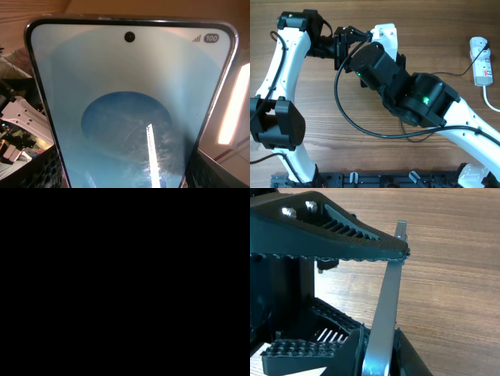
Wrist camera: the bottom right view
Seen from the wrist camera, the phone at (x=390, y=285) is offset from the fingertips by 0.6 centimeters to the right.
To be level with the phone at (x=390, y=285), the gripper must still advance 1.4 centimeters.
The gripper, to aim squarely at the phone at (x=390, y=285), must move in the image up.
